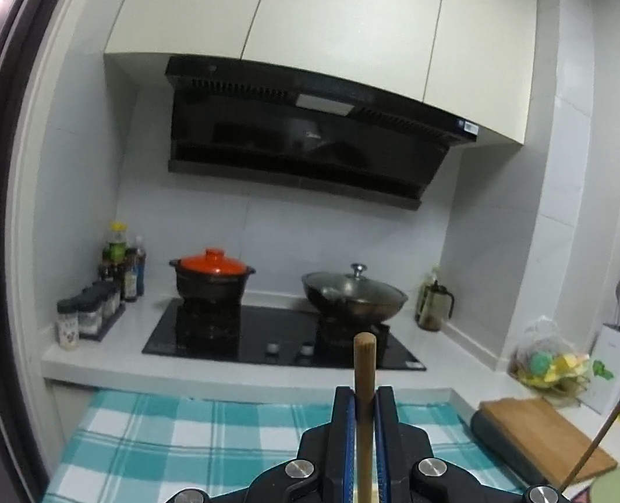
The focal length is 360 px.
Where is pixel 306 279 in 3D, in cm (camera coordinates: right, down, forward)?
(-1.1, 8.4, 106.4)

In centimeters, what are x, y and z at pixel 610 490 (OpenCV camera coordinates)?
(54.1, 42.0, 36.7)

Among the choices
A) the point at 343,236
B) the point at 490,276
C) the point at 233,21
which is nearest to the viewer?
the point at 233,21

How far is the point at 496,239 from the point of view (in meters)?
1.07

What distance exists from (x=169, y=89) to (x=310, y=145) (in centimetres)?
56.2

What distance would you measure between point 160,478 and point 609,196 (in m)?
1.31

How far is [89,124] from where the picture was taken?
78.2 cm

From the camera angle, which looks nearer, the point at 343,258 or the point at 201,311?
the point at 201,311

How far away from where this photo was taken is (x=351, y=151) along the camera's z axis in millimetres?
1106

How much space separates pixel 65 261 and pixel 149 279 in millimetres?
452

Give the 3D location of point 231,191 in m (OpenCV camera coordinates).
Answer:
(-0.272, -0.211, 1.221)

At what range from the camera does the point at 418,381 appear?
2.757 ft

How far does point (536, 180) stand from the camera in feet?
2.97

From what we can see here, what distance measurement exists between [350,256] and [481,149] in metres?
0.65

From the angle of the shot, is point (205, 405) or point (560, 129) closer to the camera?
point (205, 405)

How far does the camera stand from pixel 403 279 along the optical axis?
1.38 m

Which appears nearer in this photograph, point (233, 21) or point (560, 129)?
point (233, 21)

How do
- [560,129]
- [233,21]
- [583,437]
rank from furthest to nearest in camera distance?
[560,129] > [233,21] > [583,437]

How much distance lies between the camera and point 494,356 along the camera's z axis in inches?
38.11

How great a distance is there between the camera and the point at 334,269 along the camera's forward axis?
4.375ft

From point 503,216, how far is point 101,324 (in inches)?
48.44

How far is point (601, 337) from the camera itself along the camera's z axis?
757 millimetres

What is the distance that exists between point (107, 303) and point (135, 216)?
39.0 cm
